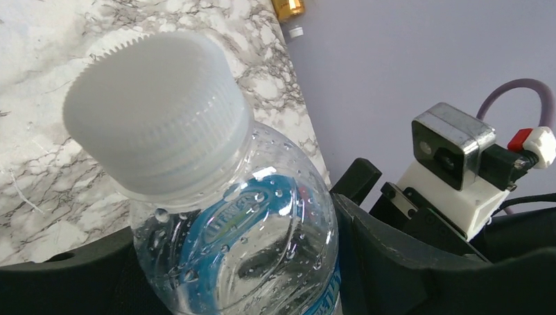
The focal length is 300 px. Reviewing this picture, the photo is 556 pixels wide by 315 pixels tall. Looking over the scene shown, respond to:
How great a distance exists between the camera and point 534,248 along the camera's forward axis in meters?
0.20

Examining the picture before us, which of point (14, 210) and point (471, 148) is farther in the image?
point (14, 210)

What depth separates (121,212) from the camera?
1.032ft

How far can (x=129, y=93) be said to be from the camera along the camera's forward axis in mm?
66

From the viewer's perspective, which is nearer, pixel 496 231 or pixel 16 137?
pixel 496 231

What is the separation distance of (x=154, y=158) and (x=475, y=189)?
7.47 inches

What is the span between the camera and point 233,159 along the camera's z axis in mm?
76

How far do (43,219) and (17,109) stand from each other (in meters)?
0.10

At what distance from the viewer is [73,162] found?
0.935 ft

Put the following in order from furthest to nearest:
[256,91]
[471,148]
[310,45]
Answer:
[310,45], [256,91], [471,148]

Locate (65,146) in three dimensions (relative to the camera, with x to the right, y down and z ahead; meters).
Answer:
(-0.202, -0.011, 0.282)

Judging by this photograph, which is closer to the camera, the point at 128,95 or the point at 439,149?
the point at 128,95

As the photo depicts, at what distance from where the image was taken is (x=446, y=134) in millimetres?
172

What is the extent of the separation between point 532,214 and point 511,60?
47.7 cm

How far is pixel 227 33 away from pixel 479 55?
47.4 centimetres

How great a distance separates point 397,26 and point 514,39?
0.20 meters

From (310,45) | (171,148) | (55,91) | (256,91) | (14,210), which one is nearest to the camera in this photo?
(171,148)

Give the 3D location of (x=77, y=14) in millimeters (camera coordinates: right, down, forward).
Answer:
(-210, -150, 314)

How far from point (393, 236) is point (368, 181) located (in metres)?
0.13

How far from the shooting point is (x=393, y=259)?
7.1cm

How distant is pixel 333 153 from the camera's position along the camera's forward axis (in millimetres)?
780

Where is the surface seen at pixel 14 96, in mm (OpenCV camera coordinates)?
(-228, -52, 257)

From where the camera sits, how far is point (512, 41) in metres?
0.54
